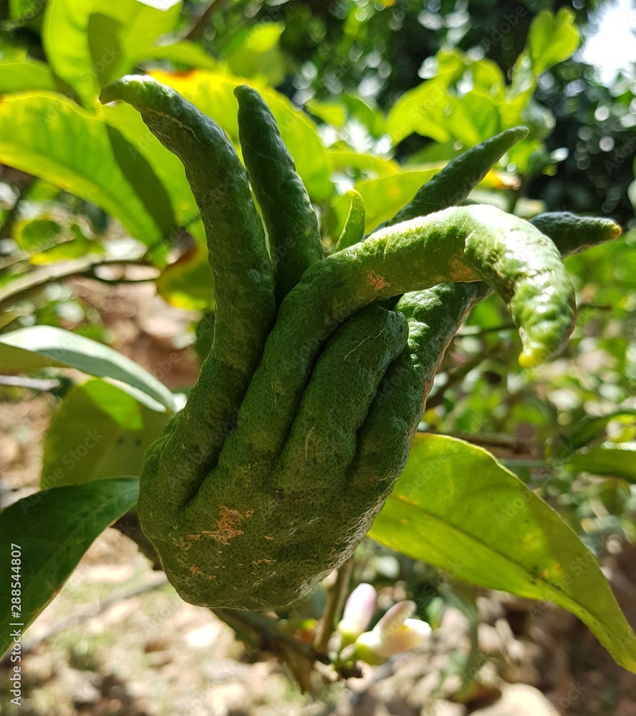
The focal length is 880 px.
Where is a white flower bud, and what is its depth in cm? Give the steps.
Pixel: (392, 634)
Edge pixels: (354, 658), (420, 619)
Apparent size = sqrt((420 - 354)^2 + (658 - 619)^2) = 77 px
Real size ≈ 2.3 cm
Depth = focal length * real size / apparent size = 880 * 2.3 / 77 = 26.3 cm
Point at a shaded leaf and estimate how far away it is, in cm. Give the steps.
Pixel: (97, 435)
Edge pixels: (42, 467), (164, 412)
Apparent size = sqrt((164 - 42)^2 + (467 - 412)^2) = 134 px
Real size ≈ 4.4 cm
Depth = focal length * real size / apparent size = 880 * 4.4 / 134 = 28.9 cm
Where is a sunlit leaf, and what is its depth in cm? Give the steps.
Pixel: (281, 109)
Edge pixels: (154, 71), (331, 185)
Apparent size = sqrt((331 - 154)^2 + (185 - 71)^2) = 211 px
Real size ≈ 6.7 cm
Depth = focal length * real size / apparent size = 880 * 6.7 / 211 = 27.9 cm
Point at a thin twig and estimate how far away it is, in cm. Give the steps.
Pixel: (333, 607)
Edge pixels: (318, 653), (349, 557)
Apparent size = sqrt((349 - 318)^2 + (653 - 557)^2) = 101 px
Real size ≈ 3.2 cm
Depth = focal length * real size / apparent size = 880 * 3.2 / 101 = 27.9 cm
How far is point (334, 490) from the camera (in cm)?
18.4
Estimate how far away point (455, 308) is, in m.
0.189
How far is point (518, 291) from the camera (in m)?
0.150
